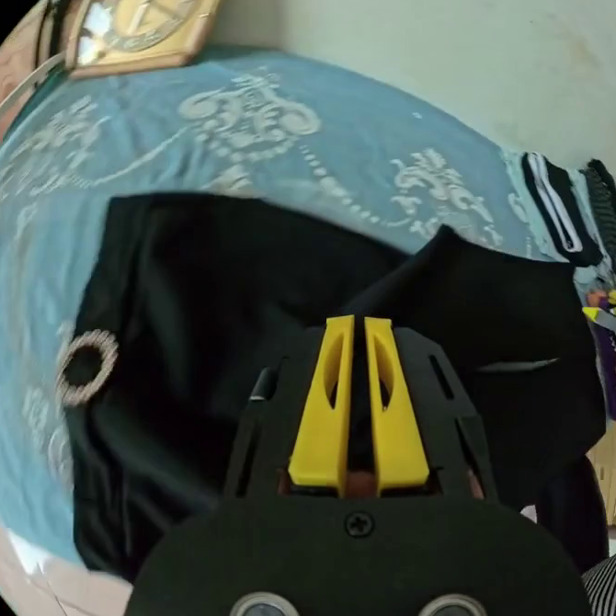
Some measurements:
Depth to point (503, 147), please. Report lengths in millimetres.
Maybe 761 mm.
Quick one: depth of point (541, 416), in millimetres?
Depth: 365 mm.
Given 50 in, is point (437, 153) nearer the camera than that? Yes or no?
yes
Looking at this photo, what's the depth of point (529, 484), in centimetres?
30.4 cm from the camera.
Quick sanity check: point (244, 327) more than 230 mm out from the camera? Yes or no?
yes
